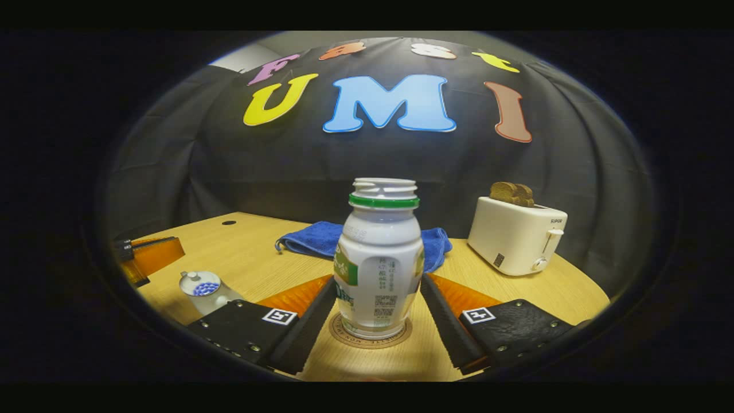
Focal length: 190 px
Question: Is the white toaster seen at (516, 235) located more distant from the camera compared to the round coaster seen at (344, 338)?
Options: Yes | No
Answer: Yes

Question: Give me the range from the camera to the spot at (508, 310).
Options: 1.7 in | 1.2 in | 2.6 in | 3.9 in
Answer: 2.6 in

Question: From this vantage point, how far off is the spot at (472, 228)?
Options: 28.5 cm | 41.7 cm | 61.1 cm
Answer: 41.7 cm

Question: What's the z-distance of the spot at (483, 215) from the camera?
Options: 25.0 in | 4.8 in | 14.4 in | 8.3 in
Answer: 14.4 in

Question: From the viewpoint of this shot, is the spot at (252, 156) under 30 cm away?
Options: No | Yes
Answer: No

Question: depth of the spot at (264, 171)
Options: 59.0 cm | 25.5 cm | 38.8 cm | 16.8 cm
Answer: 59.0 cm

